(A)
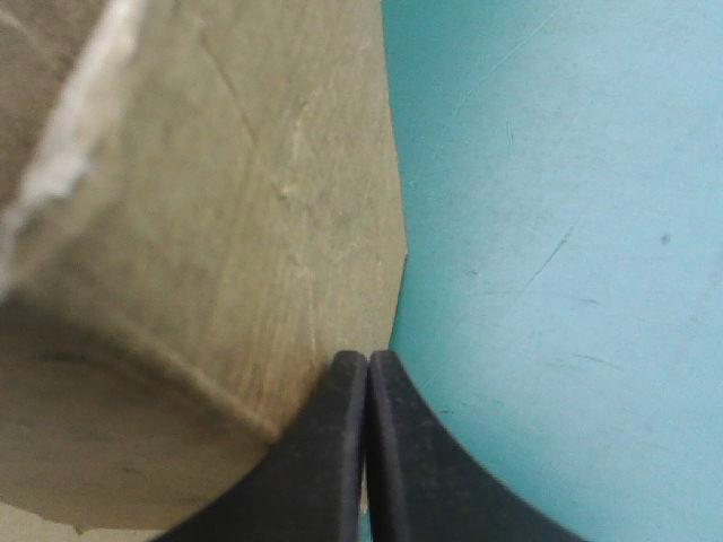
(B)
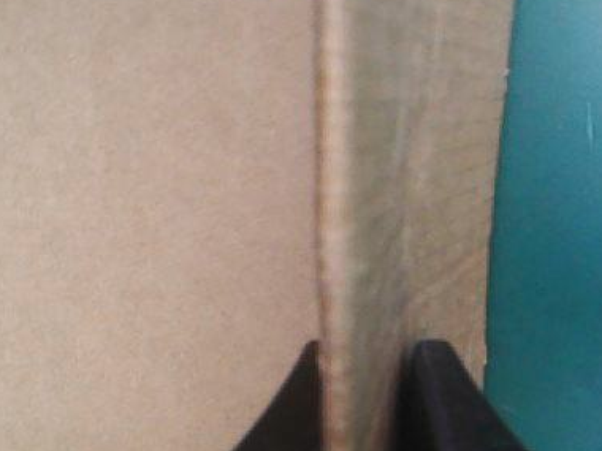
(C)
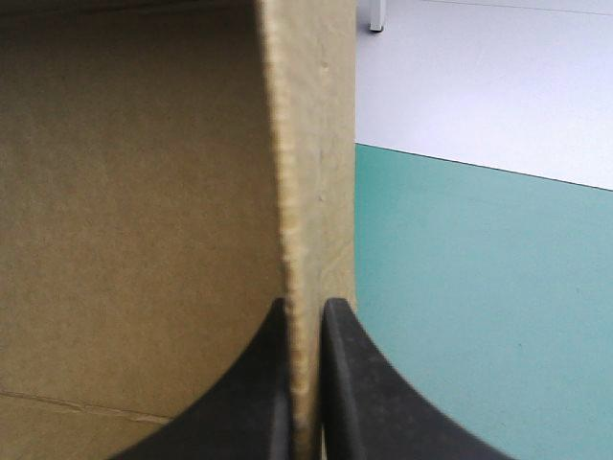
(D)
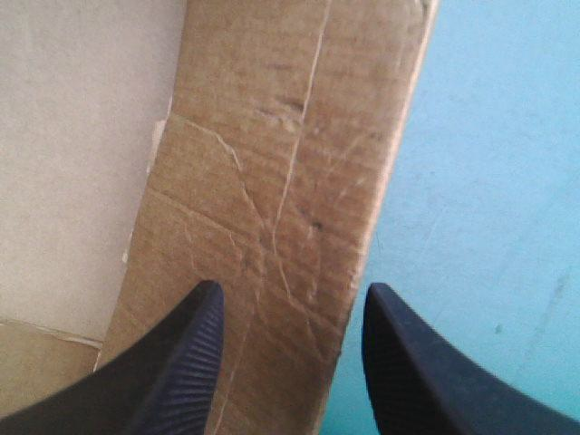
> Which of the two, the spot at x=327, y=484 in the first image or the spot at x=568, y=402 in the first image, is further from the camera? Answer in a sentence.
Looking at the spot at x=327, y=484 in the first image and the spot at x=568, y=402 in the first image, the one further back is the spot at x=568, y=402 in the first image.
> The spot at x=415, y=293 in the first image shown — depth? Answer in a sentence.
The spot at x=415, y=293 in the first image shown lies at roughly 23.2 centimeters from the camera.
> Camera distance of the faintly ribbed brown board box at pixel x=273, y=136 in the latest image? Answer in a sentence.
The faintly ribbed brown board box at pixel x=273, y=136 in the latest image sits 13.8 centimeters from the camera.
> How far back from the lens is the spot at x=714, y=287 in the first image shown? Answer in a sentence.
The z-distance from the camera to the spot at x=714, y=287 in the first image shown is 21.2 centimeters.
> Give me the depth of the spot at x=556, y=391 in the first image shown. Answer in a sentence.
The z-distance from the camera to the spot at x=556, y=391 in the first image shown is 21.0 centimeters.
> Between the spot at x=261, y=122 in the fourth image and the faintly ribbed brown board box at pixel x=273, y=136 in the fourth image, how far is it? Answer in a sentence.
A string stretched from the faintly ribbed brown board box at pixel x=273, y=136 in the fourth image to the spot at x=261, y=122 in the fourth image would measure 0.7 centimeters.
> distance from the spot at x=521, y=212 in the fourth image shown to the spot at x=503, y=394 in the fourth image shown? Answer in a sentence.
The segment joining the spot at x=521, y=212 in the fourth image shown and the spot at x=503, y=394 in the fourth image shown has a length of 17.7 centimeters.
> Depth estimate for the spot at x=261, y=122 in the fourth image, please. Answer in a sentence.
The spot at x=261, y=122 in the fourth image is at a depth of 14.2 centimeters.
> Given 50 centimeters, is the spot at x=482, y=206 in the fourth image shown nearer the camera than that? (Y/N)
Y
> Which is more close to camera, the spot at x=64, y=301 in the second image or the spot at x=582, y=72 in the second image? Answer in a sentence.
Between the spot at x=582, y=72 in the second image and the spot at x=64, y=301 in the second image, the nearer to the camera turns out to be the spot at x=582, y=72 in the second image.
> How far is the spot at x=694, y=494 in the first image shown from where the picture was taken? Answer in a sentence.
By my estimate, the spot at x=694, y=494 in the first image shown is 19.2 centimeters from the camera.
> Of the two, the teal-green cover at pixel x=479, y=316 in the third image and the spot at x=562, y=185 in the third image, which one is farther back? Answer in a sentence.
Of the teal-green cover at pixel x=479, y=316 in the third image and the spot at x=562, y=185 in the third image, the more distant from the viewpoint is the spot at x=562, y=185 in the third image.
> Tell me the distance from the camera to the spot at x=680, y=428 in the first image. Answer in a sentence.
The spot at x=680, y=428 in the first image has a depth from the camera of 19.9 centimeters.
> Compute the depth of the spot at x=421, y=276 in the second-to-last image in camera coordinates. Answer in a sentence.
The depth at the spot at x=421, y=276 in the second-to-last image is 51.9 centimeters.
